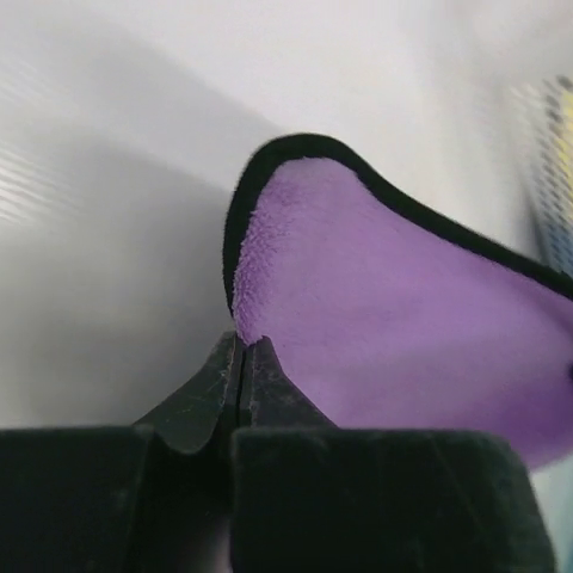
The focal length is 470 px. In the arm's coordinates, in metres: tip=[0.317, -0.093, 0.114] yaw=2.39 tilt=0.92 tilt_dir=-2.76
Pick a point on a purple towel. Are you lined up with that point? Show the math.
Purple towel: at (404, 321)
Where the gripper would land if lowered straight down: (153, 309)
Gap right in the picture ~ 0.100 m
Gap up in the picture ~ -0.005 m
Picture right, in the arm's axes = (cos(yaw), sin(yaw)) = (cos(2.39), sin(2.39)) = (-0.731, 0.683)
Picture up, in the arm's axes = (-sin(yaw), cos(yaw)) = (-0.683, -0.731)
Move = gap right * picture right + gap up * picture up = 0.100 * (-0.731, 0.683) + (-0.005) * (-0.683, -0.731) = (-0.070, 0.072) m
New position = tip + move = (0.317, -0.093) + (-0.070, 0.072) = (0.247, -0.021) m
Length of the move = sqrt((-0.070)**2 + 0.072**2) = 0.100 m
Lined up (within 0.02 m)? 0.100 >= 0.02, so no
